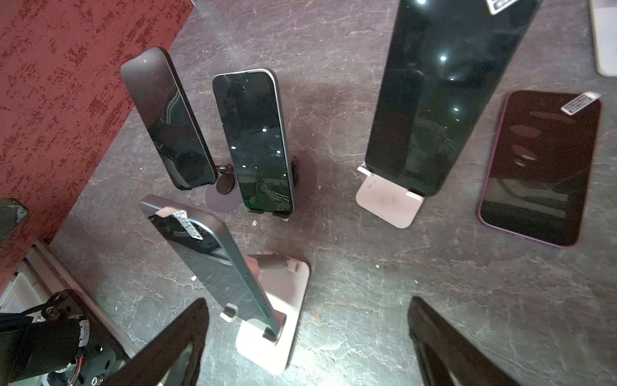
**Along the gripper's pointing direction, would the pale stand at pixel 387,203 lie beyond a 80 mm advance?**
Yes.

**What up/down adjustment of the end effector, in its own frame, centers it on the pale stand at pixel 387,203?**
36 mm down.

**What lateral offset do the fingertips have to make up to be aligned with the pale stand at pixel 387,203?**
92 mm right.

